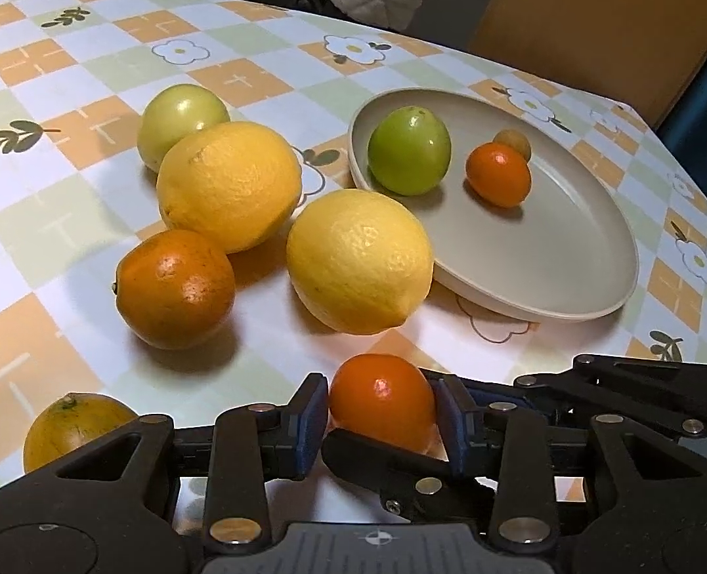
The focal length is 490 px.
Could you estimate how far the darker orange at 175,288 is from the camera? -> 15.6 cm.
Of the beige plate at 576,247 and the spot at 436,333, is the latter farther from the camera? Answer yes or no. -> No.
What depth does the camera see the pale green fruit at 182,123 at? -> 20.5 cm.
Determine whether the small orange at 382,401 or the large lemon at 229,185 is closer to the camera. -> The small orange.
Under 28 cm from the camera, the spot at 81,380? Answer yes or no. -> Yes.
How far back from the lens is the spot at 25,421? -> 14.2 cm.
